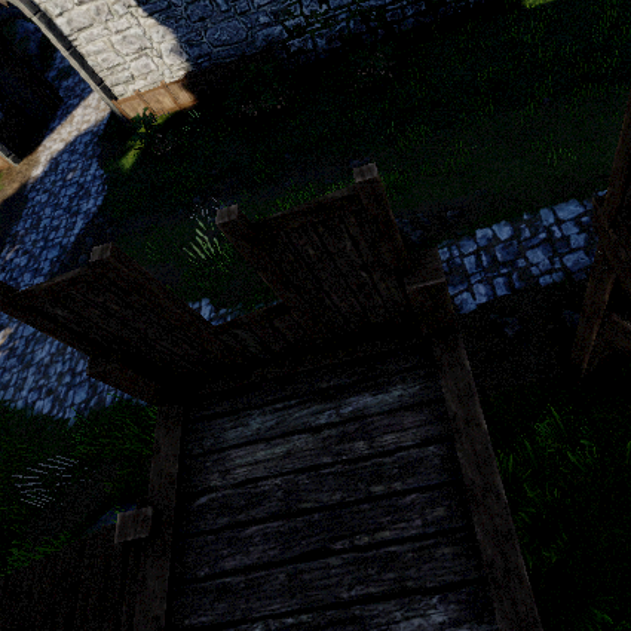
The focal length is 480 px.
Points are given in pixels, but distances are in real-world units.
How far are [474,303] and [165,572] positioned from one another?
17.9 feet

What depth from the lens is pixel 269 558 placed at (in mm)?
4401

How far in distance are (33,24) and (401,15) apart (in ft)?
63.2

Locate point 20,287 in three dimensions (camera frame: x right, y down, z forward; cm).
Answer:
(-896, -99, 1581)

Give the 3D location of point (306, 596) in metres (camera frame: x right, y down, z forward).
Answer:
(-0.04, 2.28, 4.16)

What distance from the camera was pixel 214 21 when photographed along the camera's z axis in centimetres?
1505

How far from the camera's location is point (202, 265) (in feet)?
37.9

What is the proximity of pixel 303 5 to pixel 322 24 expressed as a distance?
2.87ft

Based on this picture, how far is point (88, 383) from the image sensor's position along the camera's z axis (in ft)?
39.7

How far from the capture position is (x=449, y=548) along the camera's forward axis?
12.8 ft

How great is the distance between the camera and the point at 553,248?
7.24 m

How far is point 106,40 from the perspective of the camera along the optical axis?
50.9ft

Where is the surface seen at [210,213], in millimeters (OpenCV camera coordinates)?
(-2903, -2979, 13721)

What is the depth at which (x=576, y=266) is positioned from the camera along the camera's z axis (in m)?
6.92

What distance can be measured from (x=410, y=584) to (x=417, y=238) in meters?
6.05

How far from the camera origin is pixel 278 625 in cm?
415

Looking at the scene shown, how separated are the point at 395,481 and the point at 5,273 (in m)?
16.3

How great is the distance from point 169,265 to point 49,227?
6559 millimetres
